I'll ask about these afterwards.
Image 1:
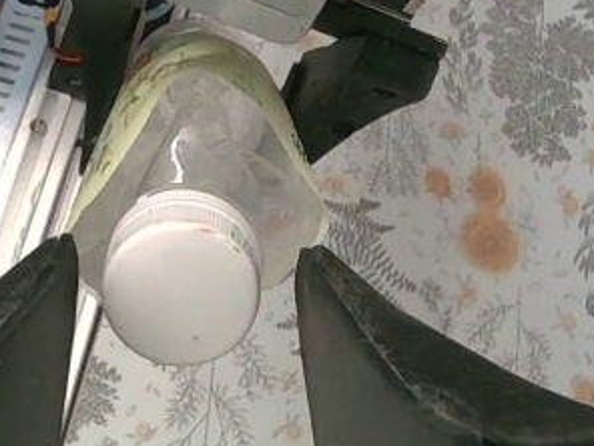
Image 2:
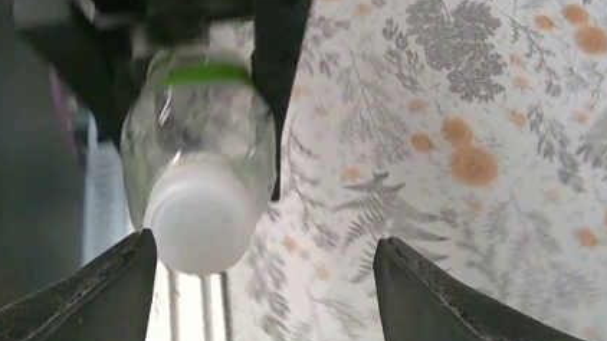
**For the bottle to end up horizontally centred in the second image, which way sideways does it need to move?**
right

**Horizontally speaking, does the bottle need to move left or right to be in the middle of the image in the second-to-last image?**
right

